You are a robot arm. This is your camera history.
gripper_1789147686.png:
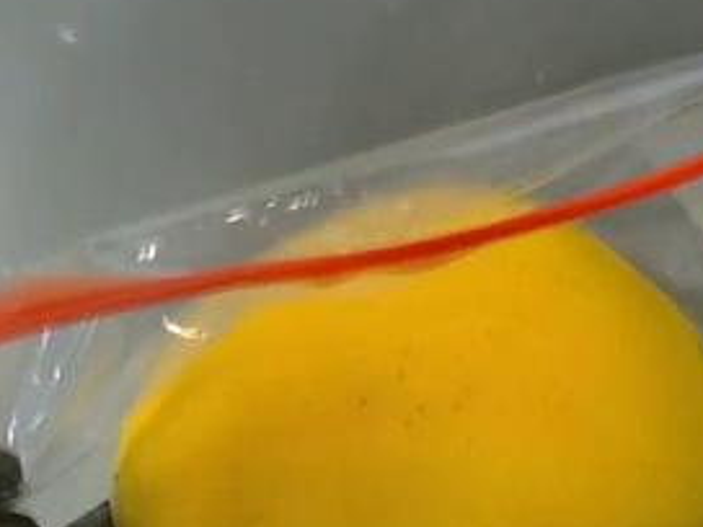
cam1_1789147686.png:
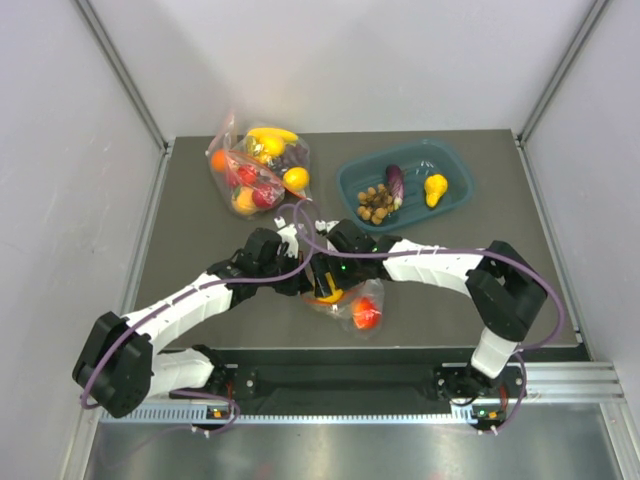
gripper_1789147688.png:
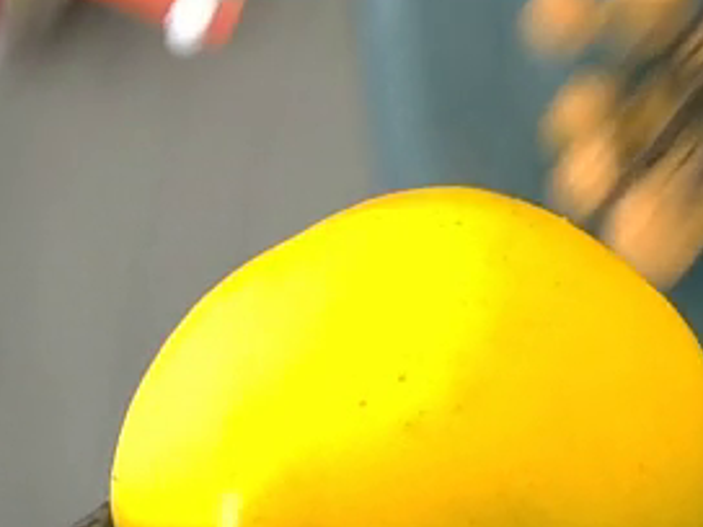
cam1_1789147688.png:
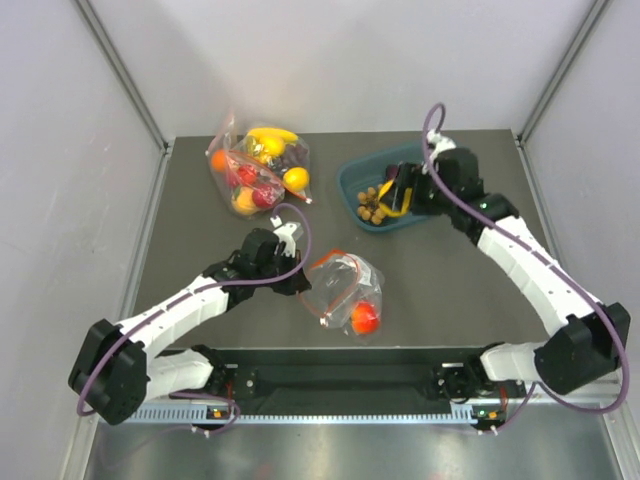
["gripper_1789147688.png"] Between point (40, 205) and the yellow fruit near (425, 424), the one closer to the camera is the yellow fruit near (425, 424).
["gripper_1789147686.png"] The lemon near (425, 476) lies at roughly 110 mm from the camera.
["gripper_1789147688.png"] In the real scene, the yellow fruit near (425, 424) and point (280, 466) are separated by 16 mm, point to point.
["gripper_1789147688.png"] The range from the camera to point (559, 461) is 107 mm.
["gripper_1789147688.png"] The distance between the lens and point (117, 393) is 467 mm.
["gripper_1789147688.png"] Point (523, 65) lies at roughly 381 mm from the camera.
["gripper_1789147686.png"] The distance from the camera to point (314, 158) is 180 mm.
